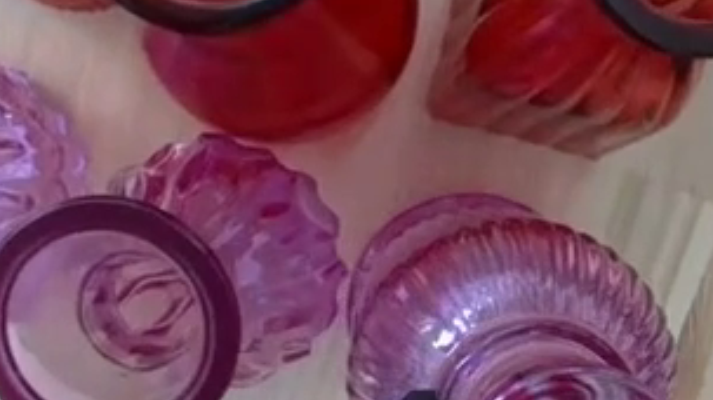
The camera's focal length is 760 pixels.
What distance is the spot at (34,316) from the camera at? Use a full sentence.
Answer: Looking through the camera, the spot at (34,316) is about 0.109 m away.
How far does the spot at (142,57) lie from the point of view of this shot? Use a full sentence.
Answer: The estimated depth of the spot at (142,57) from the camera is 0.220 m.
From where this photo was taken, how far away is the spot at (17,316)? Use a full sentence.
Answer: The estimated depth of the spot at (17,316) from the camera is 0.108 m.
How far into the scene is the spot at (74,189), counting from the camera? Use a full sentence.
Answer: The range from the camera to the spot at (74,189) is 0.209 m.
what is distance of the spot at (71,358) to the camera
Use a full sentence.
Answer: The photo places the spot at (71,358) at a depth of 0.110 m.
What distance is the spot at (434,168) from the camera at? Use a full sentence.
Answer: Measured from the camera, the spot at (434,168) is 0.225 m away.
